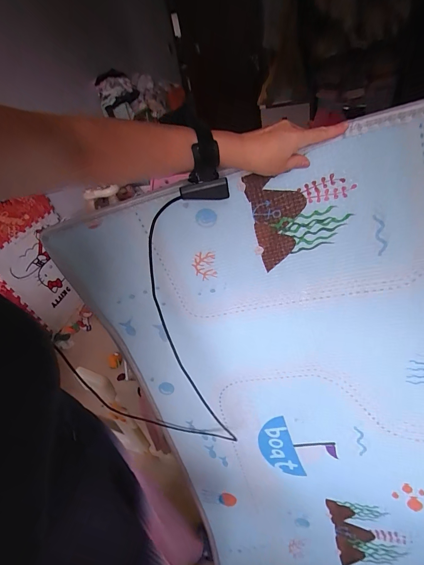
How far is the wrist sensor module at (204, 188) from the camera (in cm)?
47.4
